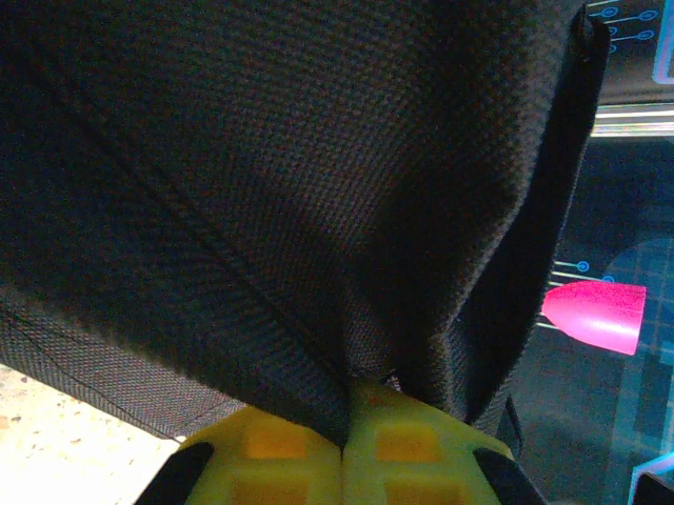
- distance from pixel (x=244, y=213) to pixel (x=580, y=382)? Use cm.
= 75.5
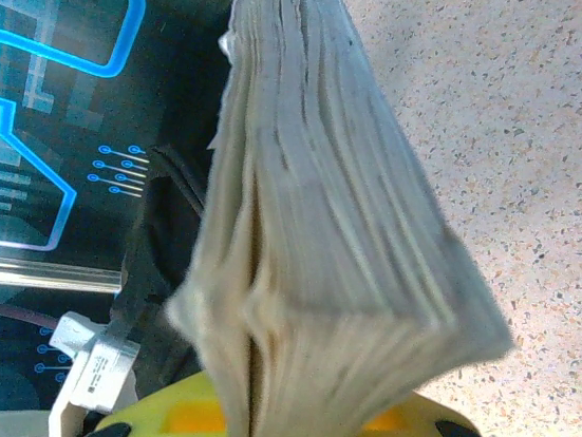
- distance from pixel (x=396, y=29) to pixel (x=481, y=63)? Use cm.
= 9.2
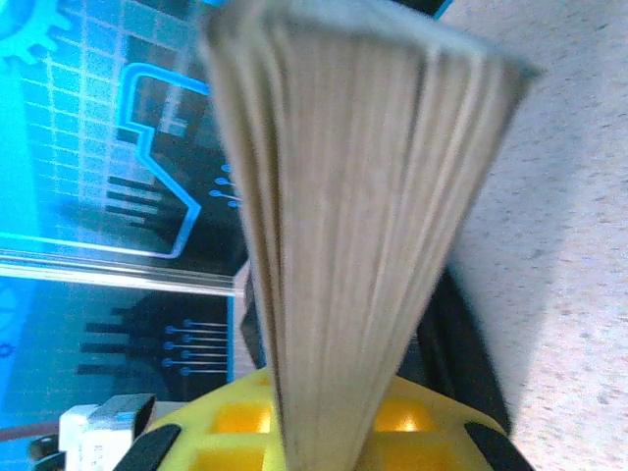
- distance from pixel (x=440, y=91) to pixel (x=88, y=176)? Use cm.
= 69.7
